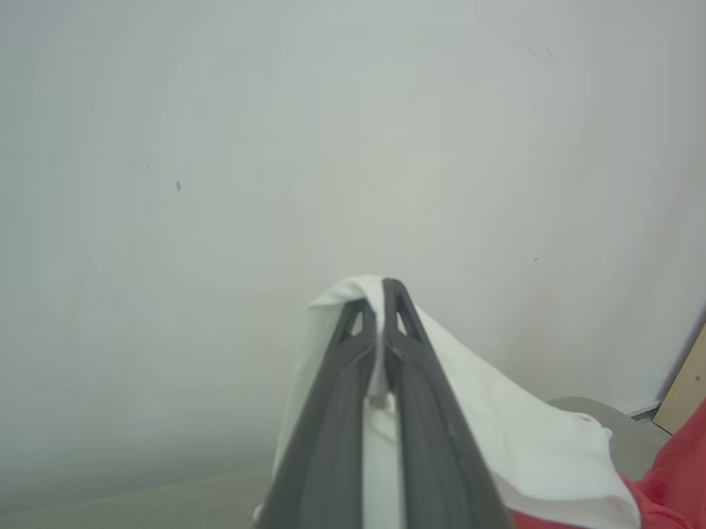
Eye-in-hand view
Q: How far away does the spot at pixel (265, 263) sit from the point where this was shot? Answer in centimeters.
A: 42.8 cm
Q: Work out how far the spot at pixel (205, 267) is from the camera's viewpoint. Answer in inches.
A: 15.8 in
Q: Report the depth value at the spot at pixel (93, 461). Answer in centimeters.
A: 41.9 cm
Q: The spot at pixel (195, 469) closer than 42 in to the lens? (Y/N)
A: Y
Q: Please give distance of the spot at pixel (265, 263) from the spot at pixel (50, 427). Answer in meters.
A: 0.292 m
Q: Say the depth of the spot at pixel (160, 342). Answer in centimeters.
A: 40.7 cm
